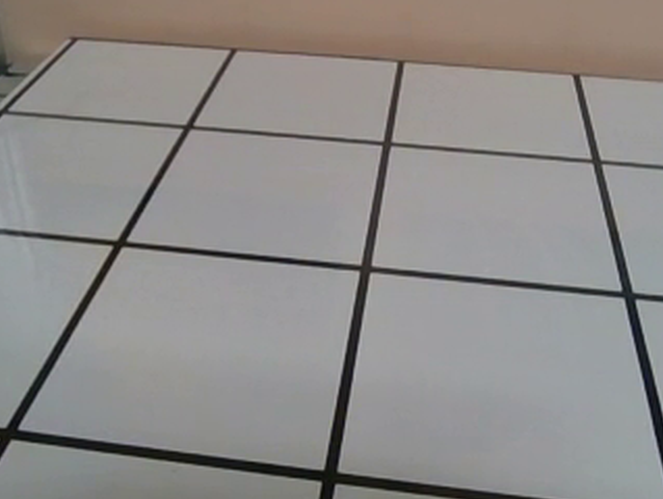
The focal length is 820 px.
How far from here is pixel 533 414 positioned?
0.857 feet

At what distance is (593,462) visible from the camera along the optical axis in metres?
0.246

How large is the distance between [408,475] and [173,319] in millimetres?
103

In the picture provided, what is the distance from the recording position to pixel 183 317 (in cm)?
29.5

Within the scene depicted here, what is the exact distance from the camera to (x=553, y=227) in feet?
1.131

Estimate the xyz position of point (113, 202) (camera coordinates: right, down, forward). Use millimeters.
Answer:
(-95, -20, 355)

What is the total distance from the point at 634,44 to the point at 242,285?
0.287 metres

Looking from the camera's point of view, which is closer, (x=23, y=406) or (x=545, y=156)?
(x=23, y=406)

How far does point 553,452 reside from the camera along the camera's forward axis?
24.9cm

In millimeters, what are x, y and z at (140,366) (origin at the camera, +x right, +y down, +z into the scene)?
(-64, 39, 275)

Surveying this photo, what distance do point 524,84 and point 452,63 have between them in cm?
4.8

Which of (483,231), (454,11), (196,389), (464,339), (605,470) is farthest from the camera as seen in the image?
(454,11)

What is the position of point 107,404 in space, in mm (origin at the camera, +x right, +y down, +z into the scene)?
(-71, 49, 261)

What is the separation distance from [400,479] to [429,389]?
3.8 centimetres

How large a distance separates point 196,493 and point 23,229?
0.510ft

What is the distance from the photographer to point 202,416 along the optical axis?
0.258m

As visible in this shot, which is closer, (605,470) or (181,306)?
(605,470)

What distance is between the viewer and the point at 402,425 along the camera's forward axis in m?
0.256

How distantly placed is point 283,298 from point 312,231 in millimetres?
45

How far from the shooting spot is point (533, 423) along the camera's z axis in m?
0.258

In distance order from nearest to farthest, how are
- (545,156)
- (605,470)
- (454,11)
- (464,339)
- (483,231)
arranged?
(605,470), (464,339), (483,231), (545,156), (454,11)

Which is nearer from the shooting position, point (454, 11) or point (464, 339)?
point (464, 339)

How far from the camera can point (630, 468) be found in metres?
0.245
